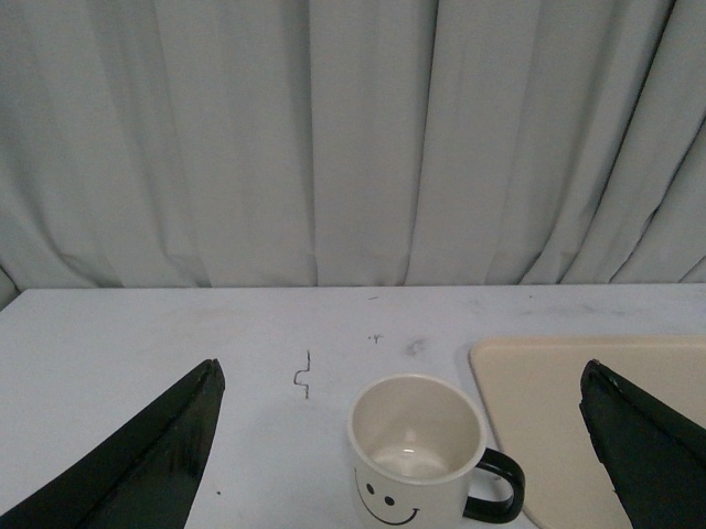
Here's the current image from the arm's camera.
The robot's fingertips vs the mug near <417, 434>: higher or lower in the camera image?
Higher.
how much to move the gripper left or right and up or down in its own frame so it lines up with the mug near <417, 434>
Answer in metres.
Right by 0.048 m and down by 0.246 m.
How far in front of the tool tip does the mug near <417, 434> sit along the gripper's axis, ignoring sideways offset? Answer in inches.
7.2 in.
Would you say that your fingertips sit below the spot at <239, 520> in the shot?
No.
